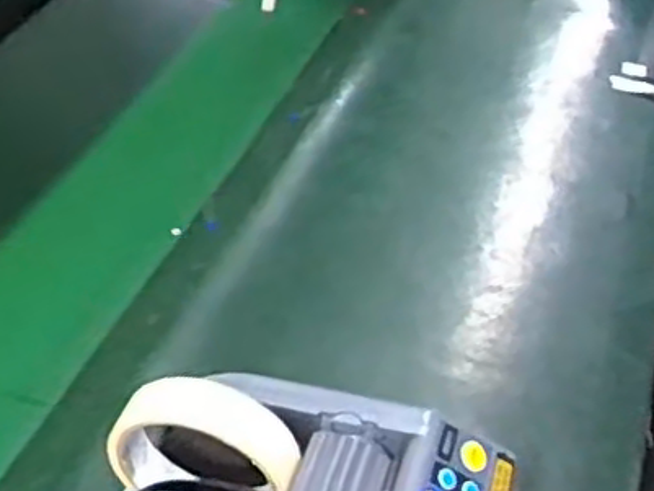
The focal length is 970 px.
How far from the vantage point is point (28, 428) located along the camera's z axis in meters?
0.66

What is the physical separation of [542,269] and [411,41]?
33.2 cm

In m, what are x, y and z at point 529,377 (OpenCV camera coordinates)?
(0.150, 0.098, 0.705)

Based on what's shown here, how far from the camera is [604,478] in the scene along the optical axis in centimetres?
62.6

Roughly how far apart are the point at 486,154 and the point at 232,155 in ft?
0.75

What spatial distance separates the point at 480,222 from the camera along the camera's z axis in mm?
820

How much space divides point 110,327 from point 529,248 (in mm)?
350

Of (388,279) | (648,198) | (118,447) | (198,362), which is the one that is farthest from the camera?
(648,198)

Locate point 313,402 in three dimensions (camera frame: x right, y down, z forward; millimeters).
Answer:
(-6, 83, 511)

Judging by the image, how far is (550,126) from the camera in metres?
0.94

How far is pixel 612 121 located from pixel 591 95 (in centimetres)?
4.9

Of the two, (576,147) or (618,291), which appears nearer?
(618,291)

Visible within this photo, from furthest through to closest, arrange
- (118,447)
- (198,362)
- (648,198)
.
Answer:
(648,198), (198,362), (118,447)

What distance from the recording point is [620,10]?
115.1 centimetres

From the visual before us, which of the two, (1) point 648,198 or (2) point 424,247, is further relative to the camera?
(1) point 648,198

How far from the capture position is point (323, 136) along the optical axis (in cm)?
86.6

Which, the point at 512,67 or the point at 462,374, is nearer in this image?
the point at 462,374

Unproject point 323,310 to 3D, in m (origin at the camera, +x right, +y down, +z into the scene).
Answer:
(-0.002, 0.049, 0.726)

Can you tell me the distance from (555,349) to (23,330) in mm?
391

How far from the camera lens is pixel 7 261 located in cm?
78.3

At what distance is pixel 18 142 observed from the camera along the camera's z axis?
1051 millimetres

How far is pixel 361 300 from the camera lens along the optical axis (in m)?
0.74

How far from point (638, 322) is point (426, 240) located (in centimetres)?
18.8
